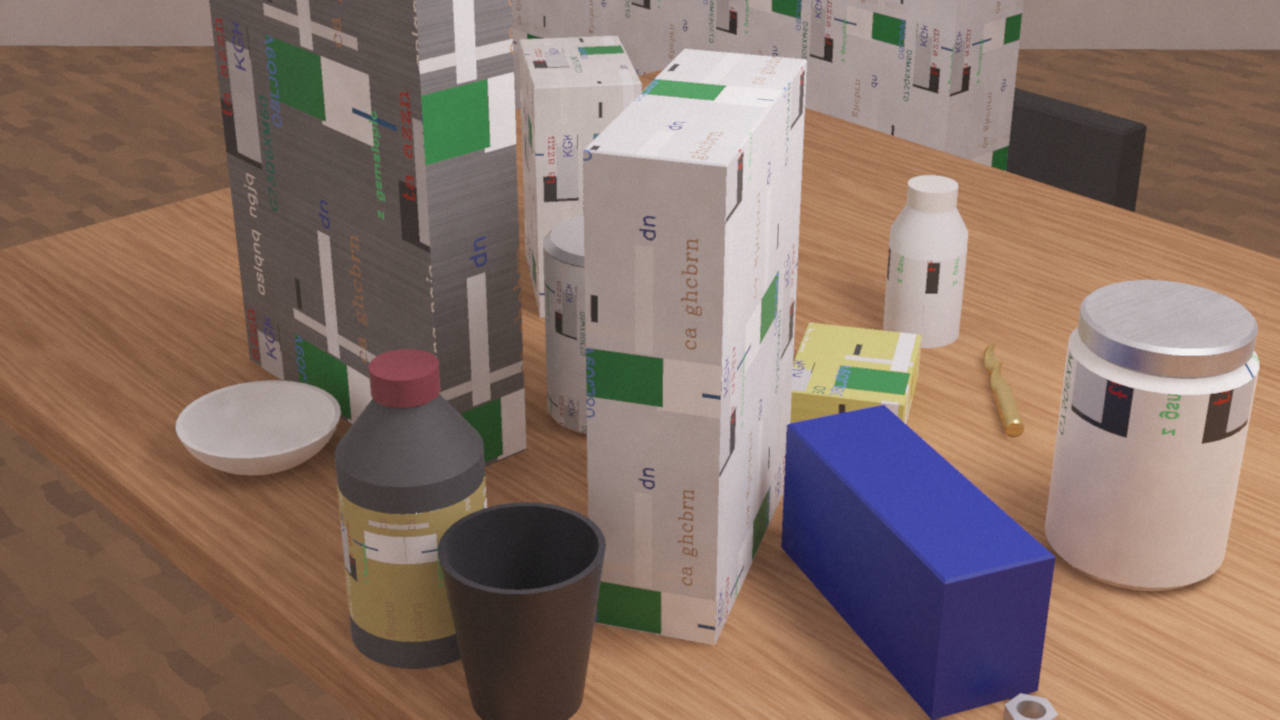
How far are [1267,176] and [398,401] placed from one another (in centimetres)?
279.7

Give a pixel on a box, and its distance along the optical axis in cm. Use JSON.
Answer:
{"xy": [691, 333], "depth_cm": 71.5}

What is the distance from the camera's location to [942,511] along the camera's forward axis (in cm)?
75.0

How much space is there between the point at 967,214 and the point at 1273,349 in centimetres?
27.0

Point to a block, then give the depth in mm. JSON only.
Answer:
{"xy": [916, 560], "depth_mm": 721}

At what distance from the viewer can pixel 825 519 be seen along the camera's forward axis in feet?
2.621

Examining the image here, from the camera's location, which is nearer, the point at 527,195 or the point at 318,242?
the point at 318,242

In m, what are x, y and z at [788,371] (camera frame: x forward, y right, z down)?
(0.868, 0.075, 0.006)

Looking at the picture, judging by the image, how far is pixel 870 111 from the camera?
1.915m

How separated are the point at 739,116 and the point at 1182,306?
23.8 cm

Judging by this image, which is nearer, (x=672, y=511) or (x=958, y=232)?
(x=672, y=511)

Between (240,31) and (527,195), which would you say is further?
(527,195)

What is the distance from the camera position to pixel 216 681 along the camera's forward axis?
182.3 centimetres

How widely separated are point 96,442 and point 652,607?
0.358 meters

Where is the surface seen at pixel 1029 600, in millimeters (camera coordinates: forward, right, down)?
(724, 165, 102)

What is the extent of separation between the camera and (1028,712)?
2.407 ft

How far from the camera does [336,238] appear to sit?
0.915 metres

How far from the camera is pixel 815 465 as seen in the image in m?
0.799

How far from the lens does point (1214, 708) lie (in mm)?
742
